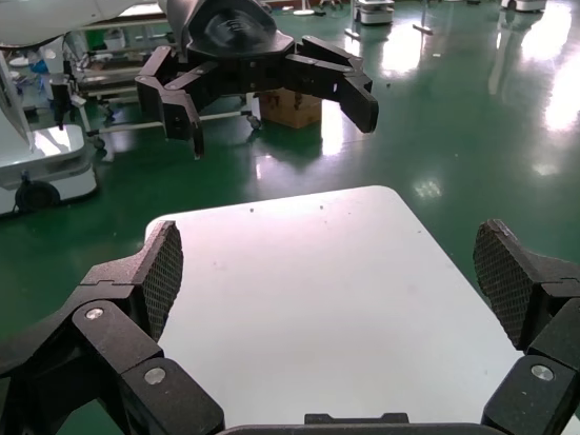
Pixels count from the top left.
does the point at x=437, y=215 sit further than 14 ft away from the lens

No.

The point at x=462, y=149 and the point at x=437, y=215: distance in feet? Answer in a sentence.

The segment joining the point at x=462, y=149 and the point at x=437, y=215 has a length of 2.2 ft.

How do the point at x=462, y=149 and the point at x=493, y=321 compare, which is closer to the camera? Answer in a sentence.

Weighing the point at x=462, y=149 against the point at x=493, y=321 for camera distance, the nearer is the point at x=493, y=321.

Verify: the point at x=2, y=320 has smaller depth from the camera than the point at x=252, y=144.

Yes.

